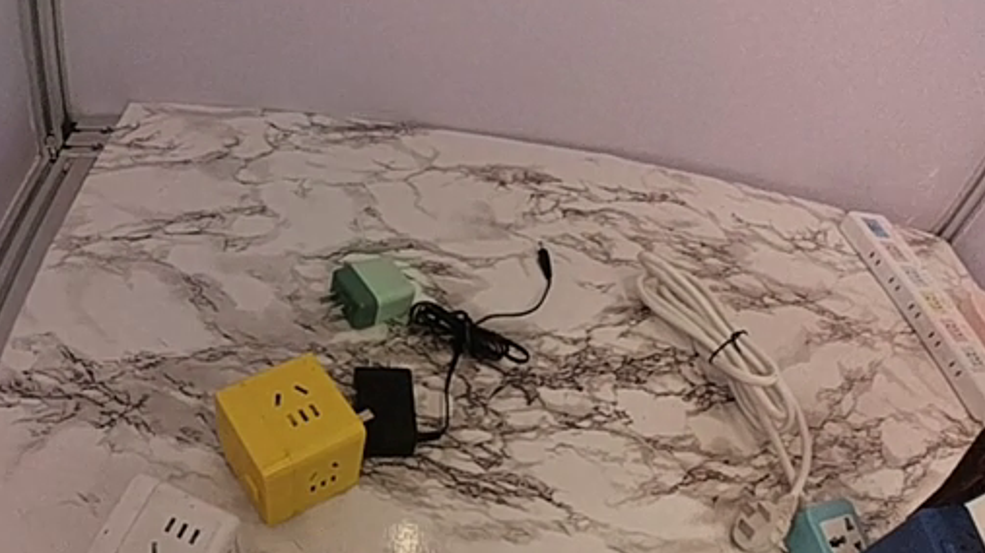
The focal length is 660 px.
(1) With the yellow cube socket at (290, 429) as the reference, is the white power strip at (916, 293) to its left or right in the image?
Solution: Right
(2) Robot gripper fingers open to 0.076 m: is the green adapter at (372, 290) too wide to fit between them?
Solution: No
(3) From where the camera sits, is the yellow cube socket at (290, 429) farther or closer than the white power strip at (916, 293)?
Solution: Closer
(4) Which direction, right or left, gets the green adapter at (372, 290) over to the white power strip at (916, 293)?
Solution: Right
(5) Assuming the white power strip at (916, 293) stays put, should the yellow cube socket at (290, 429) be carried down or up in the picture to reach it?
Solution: Up
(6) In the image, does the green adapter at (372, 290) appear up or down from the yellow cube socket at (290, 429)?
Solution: Up
